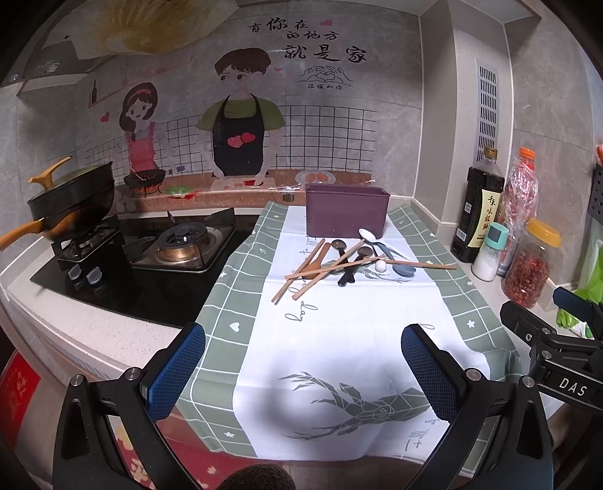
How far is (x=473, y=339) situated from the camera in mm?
254

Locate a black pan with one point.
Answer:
(71,203)

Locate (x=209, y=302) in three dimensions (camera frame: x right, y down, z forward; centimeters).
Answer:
(-13.4, 6.9, 31.1)

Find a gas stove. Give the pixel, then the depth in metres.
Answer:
(158, 253), 0.442 metres

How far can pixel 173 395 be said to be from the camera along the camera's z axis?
0.07 metres

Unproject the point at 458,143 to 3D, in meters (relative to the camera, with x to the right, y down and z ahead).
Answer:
(0.355, -0.253, 0.396)

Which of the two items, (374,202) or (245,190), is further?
(245,190)

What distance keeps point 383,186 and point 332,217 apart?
0.27 m

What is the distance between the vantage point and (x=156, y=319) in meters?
0.29

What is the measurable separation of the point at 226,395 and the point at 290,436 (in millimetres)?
79

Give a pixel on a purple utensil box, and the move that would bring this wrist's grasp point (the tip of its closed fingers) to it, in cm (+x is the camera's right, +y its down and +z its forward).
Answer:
[346,215], offset (9.6, -12.1, 36.8)

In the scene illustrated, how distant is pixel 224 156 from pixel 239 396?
0.65 meters

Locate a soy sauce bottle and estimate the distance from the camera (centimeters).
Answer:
[478, 211], 38.0 centimeters

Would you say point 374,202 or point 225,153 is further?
point 225,153

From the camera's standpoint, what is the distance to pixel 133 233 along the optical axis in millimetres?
566

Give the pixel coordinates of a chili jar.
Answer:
(531, 264)

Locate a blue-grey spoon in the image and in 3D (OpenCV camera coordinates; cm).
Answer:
(404, 268), at (19.3, 2.7, 41.1)

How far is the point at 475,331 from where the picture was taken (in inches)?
10.34

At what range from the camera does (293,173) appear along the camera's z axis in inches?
25.84

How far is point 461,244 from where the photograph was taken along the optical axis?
1.439ft

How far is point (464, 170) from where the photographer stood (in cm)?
42.5
